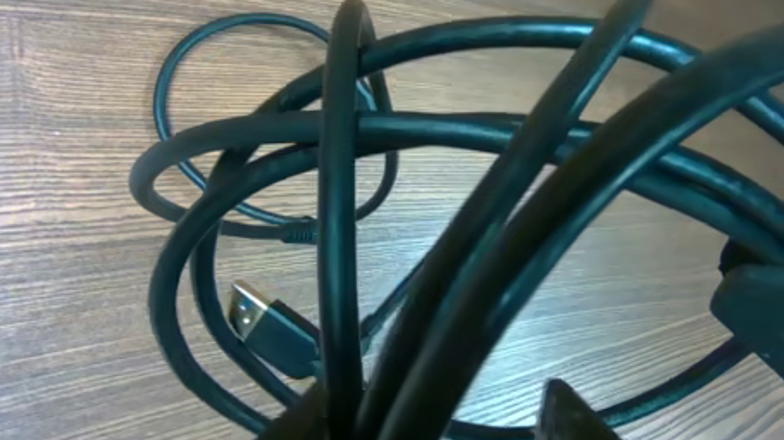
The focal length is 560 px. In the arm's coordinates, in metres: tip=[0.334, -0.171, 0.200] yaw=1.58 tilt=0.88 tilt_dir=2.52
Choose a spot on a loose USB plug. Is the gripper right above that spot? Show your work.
Loose USB plug: pixel (271, 325)
Going straight down, the gripper lands at: (291, 373)
Error right in the image ≈ -0.007 m
Error up in the image ≈ 0.013 m
Image right, in the arm's axes = (cos(yaw), sin(yaw)) = (cos(1.58), sin(1.58)) = (-0.009, 1.000)
Image up, in the arm's axes = (-sin(yaw), cos(yaw)) = (-1.000, -0.009)
Move = error right × image right + error up × image up = -0.007 × (-0.009, 1.000) + 0.013 × (-1.000, -0.009) = (-0.013, -0.007) m
Target = tip + move = (0.334, -0.171) + (-0.013, -0.007) = (0.321, -0.178) m
Length of the move = √((-0.013)² + (-0.007)²) = 0.015 m
Lined up (within 0.02 m)? 0.015 < 0.02, so yes
